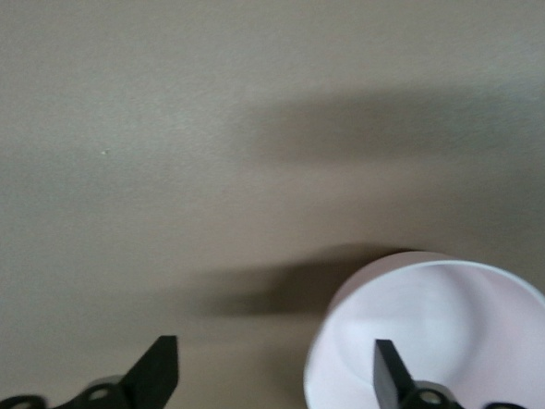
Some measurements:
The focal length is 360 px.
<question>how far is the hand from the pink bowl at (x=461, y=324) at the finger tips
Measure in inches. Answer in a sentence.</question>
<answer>The separation between the fingertips and the pink bowl at (x=461, y=324) measures 4.2 inches.</answer>
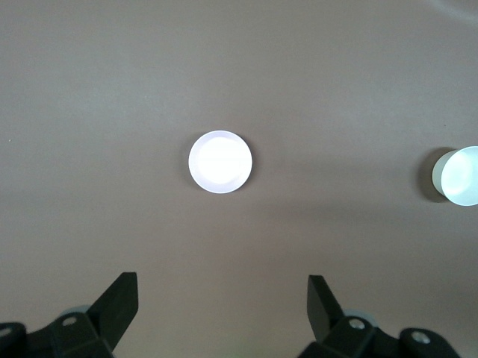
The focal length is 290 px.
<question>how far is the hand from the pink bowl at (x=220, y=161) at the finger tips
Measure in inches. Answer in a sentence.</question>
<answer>The separation between the fingertips and the pink bowl at (x=220, y=161) measures 17.1 inches.</answer>
